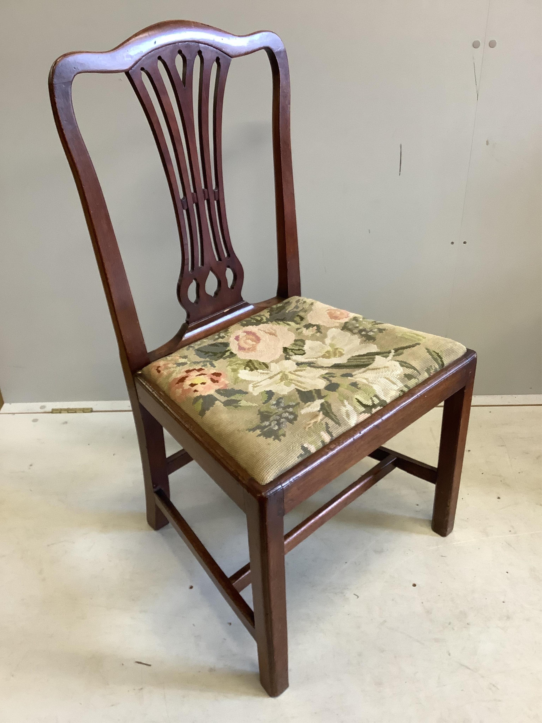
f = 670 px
the floral tapestry seat cover z distance from camera (cm) = 108
farther of pixel (12, 473) and the pierced splat seen at (193, 166) = pixel (12, 473)
deeper object, pixel (217, 213) vs the curved top rail = pixel (217, 213)
further back: pixel (360, 236) or the chair seen at (251, 355) = pixel (360, 236)
pixel (372, 15) camera range (cm) = 130
